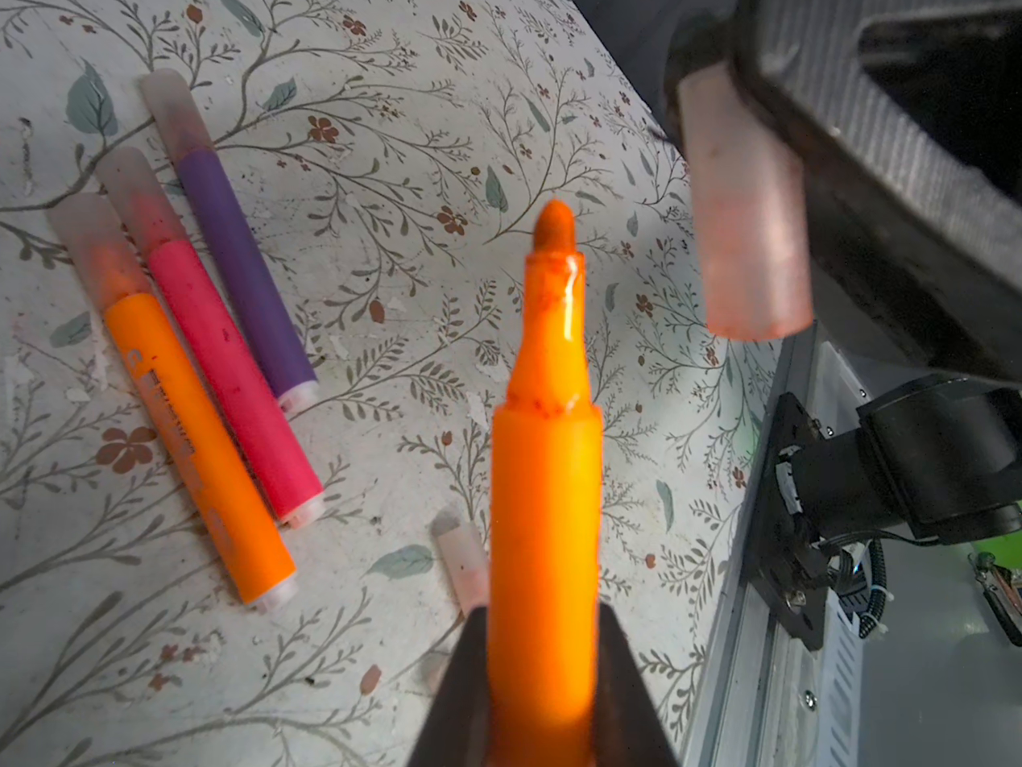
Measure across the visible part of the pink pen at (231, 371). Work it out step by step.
True size ≈ 13.5 cm
Endpoints: (115, 150), (310, 522)
Apparent size = √((310 - 115)² + (522 - 150)²) = 420 px
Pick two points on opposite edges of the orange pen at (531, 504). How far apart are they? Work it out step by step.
True size ≈ 1.4 cm
Endpoints: (490, 504), (601, 506)
Apparent size = √((601 - 490)² + (506 - 504)²) = 111 px
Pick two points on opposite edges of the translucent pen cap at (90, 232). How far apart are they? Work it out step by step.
True size ≈ 3.7 cm
Endpoints: (71, 196), (124, 297)
Apparent size = √((124 - 71)² + (297 - 196)²) = 114 px
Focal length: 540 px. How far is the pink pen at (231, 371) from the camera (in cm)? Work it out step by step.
Distance from the camera = focal length · true size / apparent size = 540 · 13.5 / 420 = 17.4 cm
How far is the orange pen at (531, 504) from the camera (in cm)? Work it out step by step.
Distance from the camera = focal length · true size / apparent size = 540 · 1.4 / 111 = 6.8 cm
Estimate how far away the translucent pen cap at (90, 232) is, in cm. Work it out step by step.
Distance from the camera = focal length · true size / apparent size = 540 · 3.7 / 114 = 17.5 cm
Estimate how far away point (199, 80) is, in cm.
23.0
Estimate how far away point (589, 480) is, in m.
0.069
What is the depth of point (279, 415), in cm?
17.9
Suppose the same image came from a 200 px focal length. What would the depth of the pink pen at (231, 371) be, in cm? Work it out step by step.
Distance from the camera = focal length · true size / apparent size = 200 · 13.5 / 420 = 6.4 cm
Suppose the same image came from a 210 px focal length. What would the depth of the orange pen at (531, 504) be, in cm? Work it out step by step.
Distance from the camera = focal length · true size / apparent size = 210 · 1.4 / 111 = 2.6 cm
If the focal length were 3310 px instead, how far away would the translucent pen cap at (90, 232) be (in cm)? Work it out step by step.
Distance from the camera = focal length · true size / apparent size = 3310 · 3.7 / 114 = 107.4 cm
